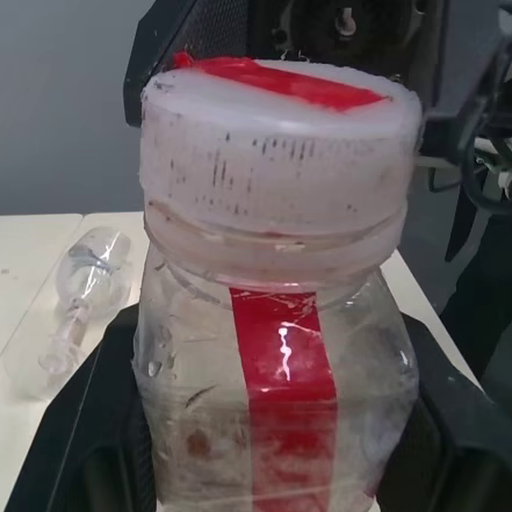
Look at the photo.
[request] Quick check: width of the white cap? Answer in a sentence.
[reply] To fit around the white cap, the fingers should spread 0.035 m.
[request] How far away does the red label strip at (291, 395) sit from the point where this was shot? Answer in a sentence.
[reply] The red label strip at (291, 395) lies at roughly 0.057 m from the camera.
